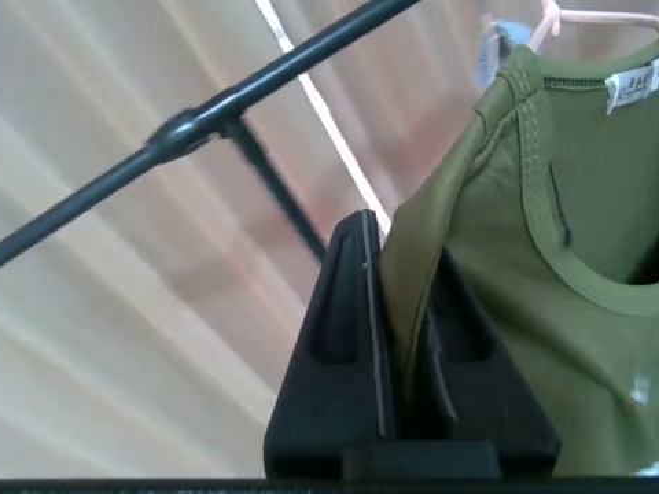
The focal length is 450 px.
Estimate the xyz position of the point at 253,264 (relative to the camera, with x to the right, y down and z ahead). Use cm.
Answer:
(-12.1, 2.8, 72.4)

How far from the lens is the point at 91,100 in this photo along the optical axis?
0.564 meters

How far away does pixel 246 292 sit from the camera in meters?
0.759

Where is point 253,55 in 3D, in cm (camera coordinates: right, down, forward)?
(-9.5, -24.3, 56.5)

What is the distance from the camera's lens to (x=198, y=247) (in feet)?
2.314

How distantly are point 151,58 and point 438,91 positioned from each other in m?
0.388

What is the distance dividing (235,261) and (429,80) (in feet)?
1.324

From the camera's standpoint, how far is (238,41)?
1.816ft

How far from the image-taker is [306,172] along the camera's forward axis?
661 millimetres

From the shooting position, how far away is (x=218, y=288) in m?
0.747

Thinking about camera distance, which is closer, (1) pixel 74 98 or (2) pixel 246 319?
(1) pixel 74 98

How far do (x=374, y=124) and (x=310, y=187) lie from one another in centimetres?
13.2

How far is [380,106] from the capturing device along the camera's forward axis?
627 millimetres

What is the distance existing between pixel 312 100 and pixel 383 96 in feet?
0.333

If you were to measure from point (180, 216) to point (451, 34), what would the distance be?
0.463 m

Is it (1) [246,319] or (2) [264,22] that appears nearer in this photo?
(2) [264,22]

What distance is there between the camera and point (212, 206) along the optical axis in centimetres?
66.6

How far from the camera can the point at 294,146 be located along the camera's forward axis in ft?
2.087

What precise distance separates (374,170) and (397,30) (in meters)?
0.198

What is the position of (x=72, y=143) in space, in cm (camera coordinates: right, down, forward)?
(-33.6, -13.6, 59.4)
